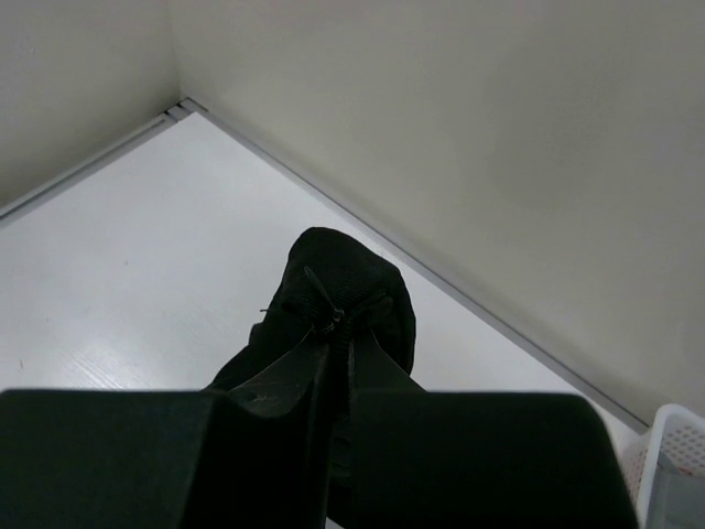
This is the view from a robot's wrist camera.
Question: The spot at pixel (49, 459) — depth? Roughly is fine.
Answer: roughly 3 cm

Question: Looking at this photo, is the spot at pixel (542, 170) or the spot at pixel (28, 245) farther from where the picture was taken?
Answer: the spot at pixel (28, 245)

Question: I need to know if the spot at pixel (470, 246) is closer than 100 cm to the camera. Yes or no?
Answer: yes

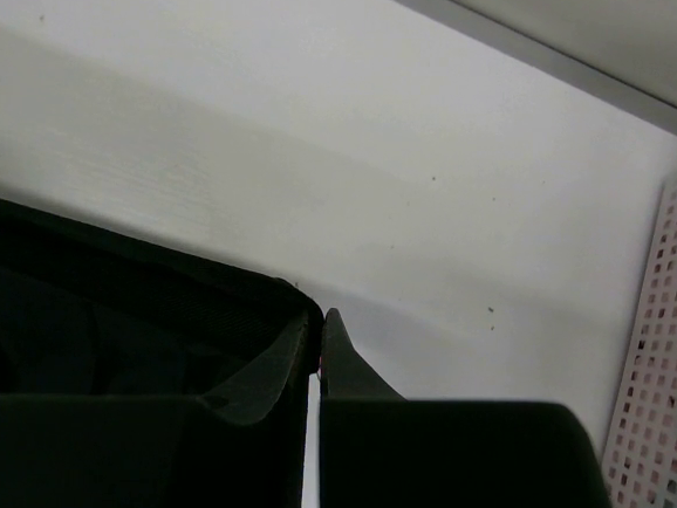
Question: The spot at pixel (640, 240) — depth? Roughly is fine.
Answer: roughly 33 cm

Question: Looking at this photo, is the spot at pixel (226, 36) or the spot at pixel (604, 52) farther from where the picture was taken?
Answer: the spot at pixel (604, 52)

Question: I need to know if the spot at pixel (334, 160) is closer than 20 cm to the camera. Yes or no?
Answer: no

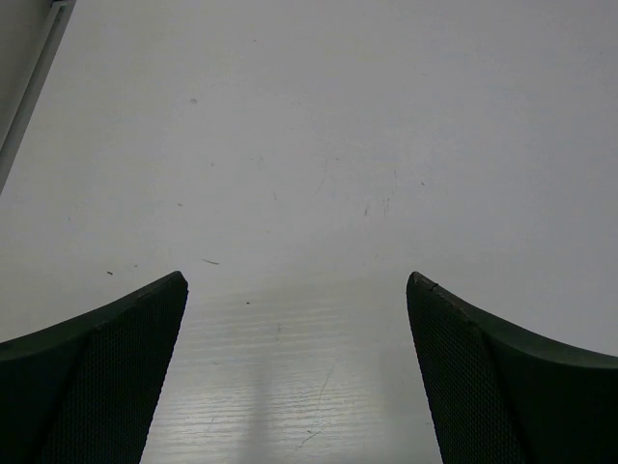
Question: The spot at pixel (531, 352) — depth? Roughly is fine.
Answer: roughly 7 cm

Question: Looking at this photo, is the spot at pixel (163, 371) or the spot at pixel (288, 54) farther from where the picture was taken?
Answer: the spot at pixel (288, 54)

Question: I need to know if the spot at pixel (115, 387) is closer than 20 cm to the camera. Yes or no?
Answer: yes

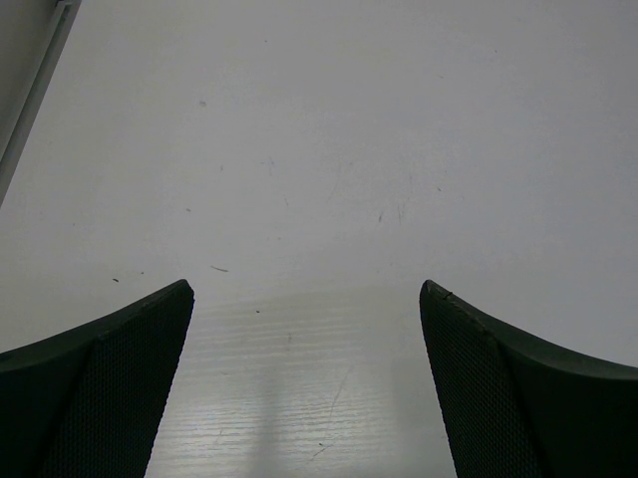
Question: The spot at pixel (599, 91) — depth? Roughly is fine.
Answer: roughly 33 cm

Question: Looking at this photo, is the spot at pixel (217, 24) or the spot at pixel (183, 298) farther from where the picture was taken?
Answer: the spot at pixel (217, 24)

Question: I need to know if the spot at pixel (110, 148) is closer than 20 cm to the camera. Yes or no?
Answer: no

